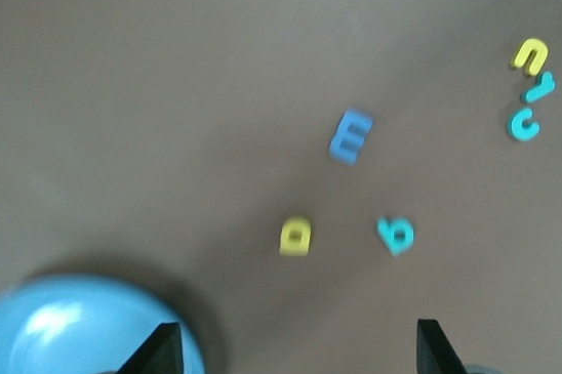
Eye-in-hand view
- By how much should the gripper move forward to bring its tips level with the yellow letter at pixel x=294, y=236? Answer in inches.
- About 7 in.
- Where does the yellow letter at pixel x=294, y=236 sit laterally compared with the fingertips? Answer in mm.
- Left: 17 mm.
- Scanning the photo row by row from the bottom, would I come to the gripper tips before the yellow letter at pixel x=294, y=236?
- Yes.
